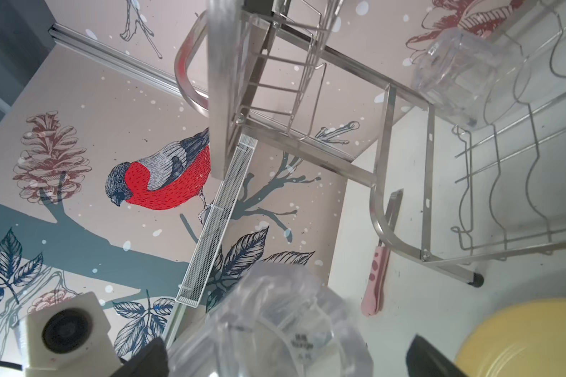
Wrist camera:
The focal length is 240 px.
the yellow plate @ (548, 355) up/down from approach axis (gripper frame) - Down 3.6 inches
